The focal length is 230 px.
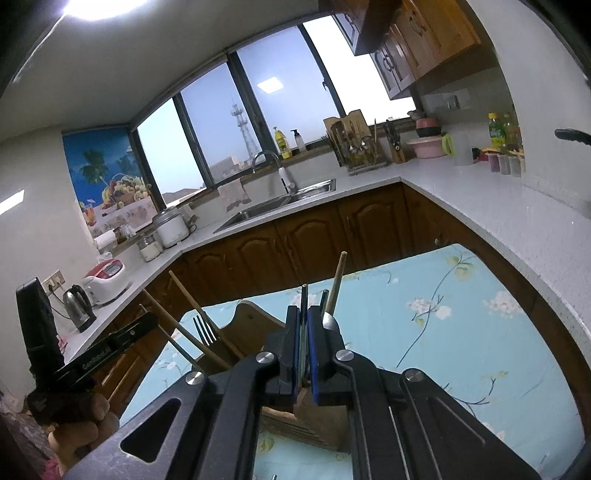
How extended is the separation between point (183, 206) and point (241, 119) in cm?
91.7

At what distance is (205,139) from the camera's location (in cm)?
176.4

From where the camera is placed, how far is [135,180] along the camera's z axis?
177.2cm

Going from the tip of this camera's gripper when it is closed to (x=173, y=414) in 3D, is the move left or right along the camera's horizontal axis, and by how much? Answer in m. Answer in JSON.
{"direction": "left", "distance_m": 0.041}

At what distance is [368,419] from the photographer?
48 millimetres

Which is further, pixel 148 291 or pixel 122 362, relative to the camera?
pixel 148 291

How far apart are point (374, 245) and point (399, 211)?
23.4 cm

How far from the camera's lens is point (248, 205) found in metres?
1.777

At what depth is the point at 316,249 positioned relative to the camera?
1264 millimetres

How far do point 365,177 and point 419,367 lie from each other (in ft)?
3.912

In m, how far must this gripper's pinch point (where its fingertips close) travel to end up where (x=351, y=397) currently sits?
0.067

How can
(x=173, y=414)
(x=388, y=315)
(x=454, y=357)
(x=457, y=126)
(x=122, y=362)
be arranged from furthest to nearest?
(x=457, y=126) → (x=122, y=362) → (x=388, y=315) → (x=454, y=357) → (x=173, y=414)

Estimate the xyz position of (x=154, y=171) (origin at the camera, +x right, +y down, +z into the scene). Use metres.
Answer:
(-1.535, -0.867, 1.937)

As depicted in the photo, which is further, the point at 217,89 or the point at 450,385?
the point at 217,89

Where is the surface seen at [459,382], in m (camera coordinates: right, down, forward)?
(0.198, 0.160, 0.197)

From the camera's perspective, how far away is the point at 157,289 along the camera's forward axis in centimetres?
115.1

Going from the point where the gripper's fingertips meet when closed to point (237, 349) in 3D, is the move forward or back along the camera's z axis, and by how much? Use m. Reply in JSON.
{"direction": "forward", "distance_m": 0.118}

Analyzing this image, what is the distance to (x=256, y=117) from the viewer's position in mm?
1621

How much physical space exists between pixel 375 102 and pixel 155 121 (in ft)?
6.912

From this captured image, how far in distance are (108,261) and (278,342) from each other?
1.456m

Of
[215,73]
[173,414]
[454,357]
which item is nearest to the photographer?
[173,414]

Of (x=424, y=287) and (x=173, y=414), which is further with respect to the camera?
(x=424, y=287)

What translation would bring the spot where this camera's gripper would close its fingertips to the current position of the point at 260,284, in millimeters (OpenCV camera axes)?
(-252, 160, 1302)

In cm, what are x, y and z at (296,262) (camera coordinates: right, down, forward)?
(-2.5, 5.0, 131.9)

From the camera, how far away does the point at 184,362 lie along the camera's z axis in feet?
1.401

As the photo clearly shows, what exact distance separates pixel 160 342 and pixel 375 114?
2.131 metres

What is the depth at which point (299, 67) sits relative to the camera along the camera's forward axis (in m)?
1.398
